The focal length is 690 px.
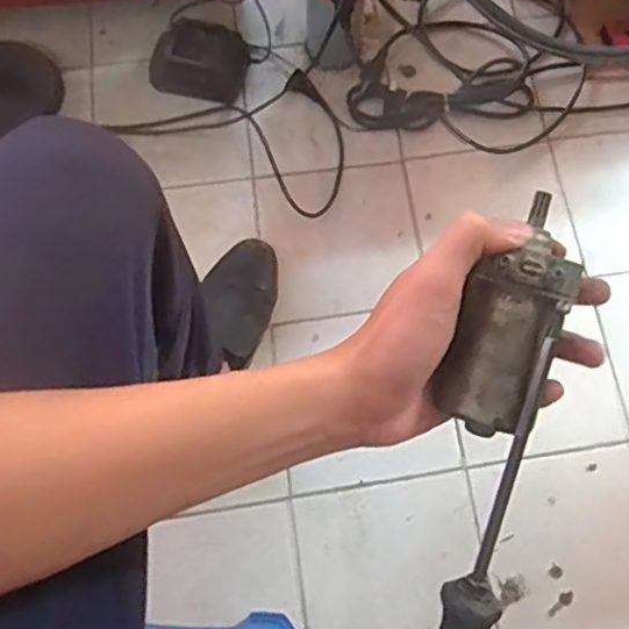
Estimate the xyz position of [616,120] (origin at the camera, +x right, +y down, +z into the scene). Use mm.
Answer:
(398, -256, 868)

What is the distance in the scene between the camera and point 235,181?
2.895ft

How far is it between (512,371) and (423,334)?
0.050 metres

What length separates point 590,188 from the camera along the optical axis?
86.2 centimetres

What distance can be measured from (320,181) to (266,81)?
16.7 cm

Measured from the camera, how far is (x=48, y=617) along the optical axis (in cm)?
36.2

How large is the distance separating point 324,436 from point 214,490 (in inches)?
2.26

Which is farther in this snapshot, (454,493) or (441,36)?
(441,36)

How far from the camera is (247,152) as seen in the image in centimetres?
89.1

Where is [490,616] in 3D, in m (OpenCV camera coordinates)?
(0.081, 0.139, 0.325)

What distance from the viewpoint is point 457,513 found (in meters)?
0.775

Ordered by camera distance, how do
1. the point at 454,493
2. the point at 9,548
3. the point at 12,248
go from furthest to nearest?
the point at 454,493 → the point at 12,248 → the point at 9,548

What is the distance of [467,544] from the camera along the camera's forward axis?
764 millimetres

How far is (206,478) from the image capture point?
326mm

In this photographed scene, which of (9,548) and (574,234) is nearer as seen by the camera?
(9,548)

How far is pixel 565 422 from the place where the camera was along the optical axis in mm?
787

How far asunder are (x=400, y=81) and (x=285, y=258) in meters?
0.289

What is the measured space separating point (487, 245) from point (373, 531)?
1.811ft

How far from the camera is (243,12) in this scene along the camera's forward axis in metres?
0.937

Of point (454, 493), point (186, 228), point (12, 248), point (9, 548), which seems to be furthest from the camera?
point (186, 228)

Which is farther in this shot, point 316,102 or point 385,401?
point 316,102

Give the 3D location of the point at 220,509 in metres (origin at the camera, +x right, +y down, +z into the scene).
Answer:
(-0.101, 0.210, 0.778)

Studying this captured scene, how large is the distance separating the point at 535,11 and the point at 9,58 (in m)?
0.713
